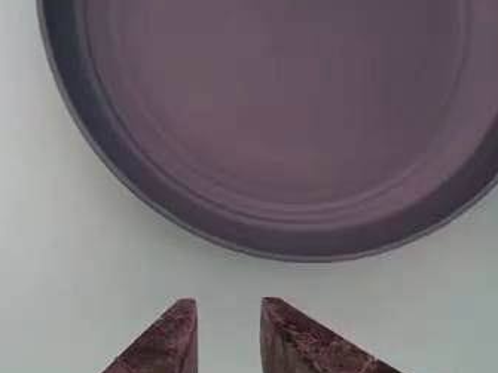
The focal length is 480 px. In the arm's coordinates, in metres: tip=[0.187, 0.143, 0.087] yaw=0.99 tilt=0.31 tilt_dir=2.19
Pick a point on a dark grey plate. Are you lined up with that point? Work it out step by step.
Dark grey plate: at (305, 97)
Where the gripper would land: (194, 268)
Gap right in the image ≈ 0.043 m
Gap up in the image ≈ 0.067 m
Image right, in the arm's axes = (cos(yaw), sin(yaw)) = (cos(0.99), sin(0.99)) = (0.549, 0.836)
Image up, in the arm's axes = (-sin(yaw), cos(yaw)) = (-0.836, 0.549)
Move = gap right * image right + gap up * image up = 0.043 * (0.549, 0.836) + 0.067 * (-0.836, 0.549) = (-0.032, 0.073) m
Goal = tip + move = (0.187, 0.143) + (-0.032, 0.073) = (0.155, 0.216) m
Length of the move = sqrt((-0.032)^2 + 0.073^2) = 0.080 m
Lined up (within 0.02 m)? 0.080 >= 0.02, so no
